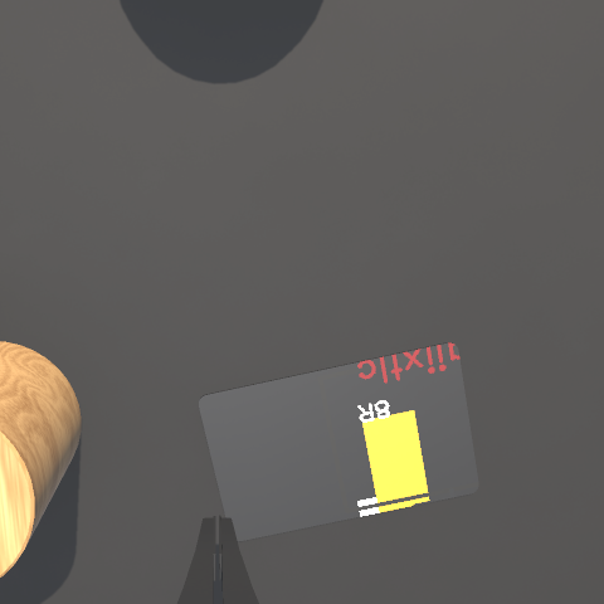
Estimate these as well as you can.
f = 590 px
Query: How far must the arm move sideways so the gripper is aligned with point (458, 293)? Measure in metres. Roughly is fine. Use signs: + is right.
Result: 0.08
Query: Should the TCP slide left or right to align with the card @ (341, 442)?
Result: right
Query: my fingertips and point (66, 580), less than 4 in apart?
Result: Yep.
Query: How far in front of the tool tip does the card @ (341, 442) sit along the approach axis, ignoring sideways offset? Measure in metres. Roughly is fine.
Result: 0.04
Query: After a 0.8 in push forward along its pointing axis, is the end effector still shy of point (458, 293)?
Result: Yep.
